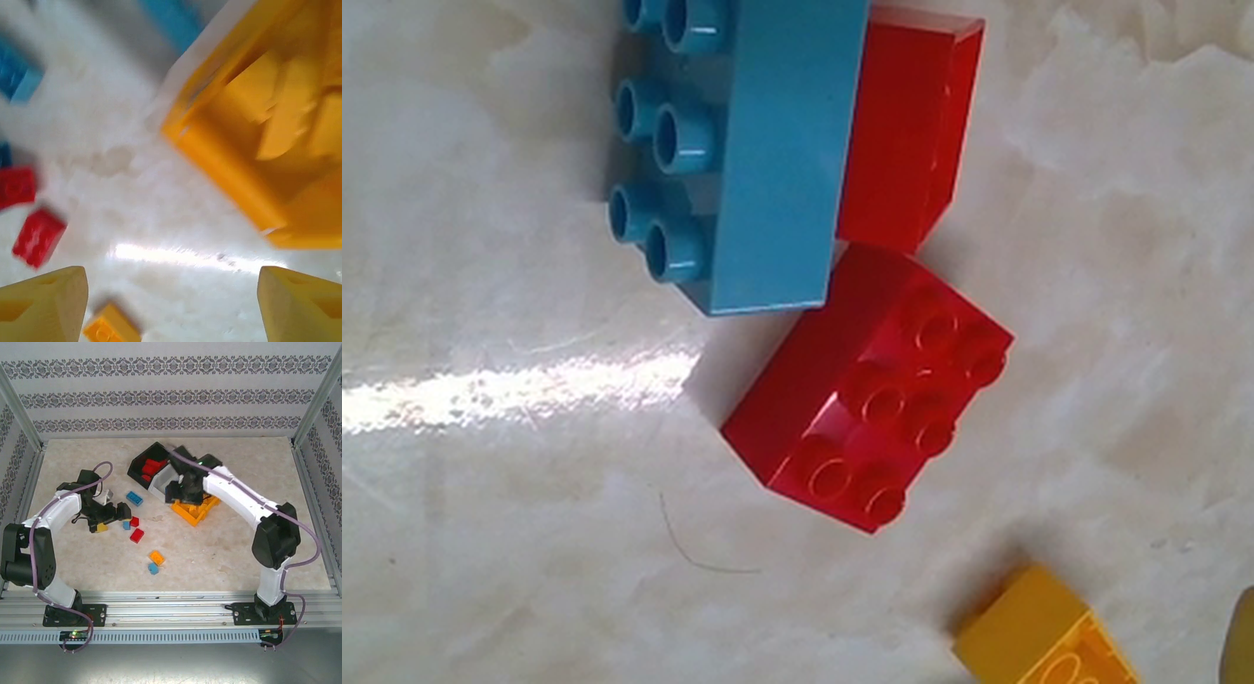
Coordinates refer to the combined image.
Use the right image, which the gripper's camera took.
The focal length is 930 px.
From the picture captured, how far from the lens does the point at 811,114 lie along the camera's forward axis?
0.122m

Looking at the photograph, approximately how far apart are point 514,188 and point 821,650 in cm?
13.7

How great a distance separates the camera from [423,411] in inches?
5.79

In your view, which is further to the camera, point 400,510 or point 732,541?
point 732,541

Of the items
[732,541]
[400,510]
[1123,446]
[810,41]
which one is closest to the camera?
[810,41]

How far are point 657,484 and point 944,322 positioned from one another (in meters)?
0.062

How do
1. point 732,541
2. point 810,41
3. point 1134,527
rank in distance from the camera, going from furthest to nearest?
1. point 1134,527
2. point 732,541
3. point 810,41

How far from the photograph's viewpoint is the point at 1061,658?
23.5 cm

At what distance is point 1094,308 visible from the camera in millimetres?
219

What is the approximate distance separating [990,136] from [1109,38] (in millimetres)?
32

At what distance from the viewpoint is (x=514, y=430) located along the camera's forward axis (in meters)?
0.157

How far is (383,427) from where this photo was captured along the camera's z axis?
0.145m

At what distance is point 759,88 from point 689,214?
0.071 feet

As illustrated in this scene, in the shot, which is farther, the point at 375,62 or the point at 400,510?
the point at 400,510

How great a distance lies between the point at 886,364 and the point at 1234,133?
11.2 centimetres

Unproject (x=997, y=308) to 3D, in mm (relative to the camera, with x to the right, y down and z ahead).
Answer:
(43, -8, 202)

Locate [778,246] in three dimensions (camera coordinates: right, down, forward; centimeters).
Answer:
(-0.3, -1.3, 12.8)

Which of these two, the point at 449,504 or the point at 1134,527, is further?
the point at 1134,527

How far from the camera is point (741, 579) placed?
0.200 metres

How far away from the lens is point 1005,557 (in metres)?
0.244

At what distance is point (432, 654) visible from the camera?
0.169m

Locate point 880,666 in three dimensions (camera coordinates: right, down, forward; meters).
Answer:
(0.020, 0.081, 0.238)

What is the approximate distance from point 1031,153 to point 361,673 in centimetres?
15.9
